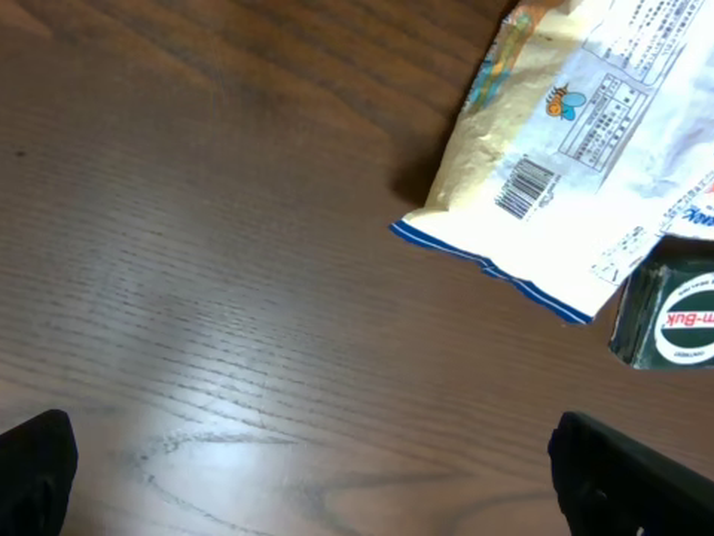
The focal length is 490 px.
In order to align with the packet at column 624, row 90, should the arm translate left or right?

Should be right.

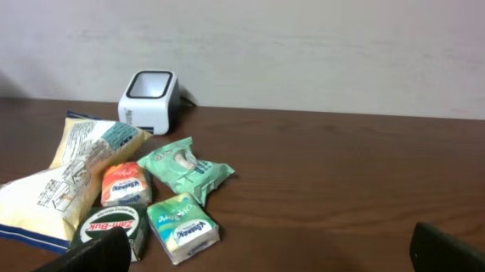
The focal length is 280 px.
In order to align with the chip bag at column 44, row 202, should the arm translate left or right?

Should be left.

